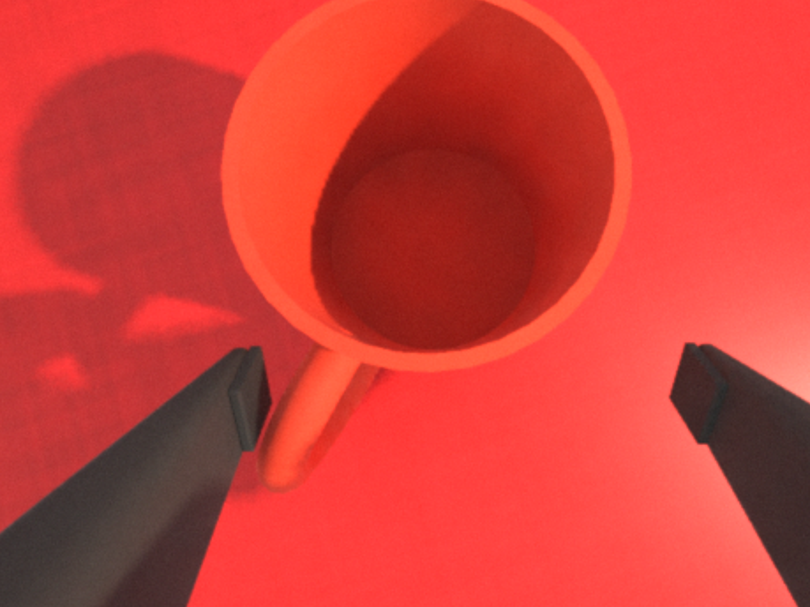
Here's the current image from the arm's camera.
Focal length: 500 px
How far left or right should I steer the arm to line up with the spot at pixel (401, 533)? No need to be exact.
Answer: Left 2 centimeters.
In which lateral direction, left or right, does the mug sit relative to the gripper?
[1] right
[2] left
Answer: [2]
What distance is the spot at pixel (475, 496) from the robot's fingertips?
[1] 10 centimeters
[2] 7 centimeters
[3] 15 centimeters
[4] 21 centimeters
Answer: [2]
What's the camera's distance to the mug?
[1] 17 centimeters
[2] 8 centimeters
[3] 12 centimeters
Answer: [1]
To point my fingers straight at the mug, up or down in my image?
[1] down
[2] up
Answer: [2]
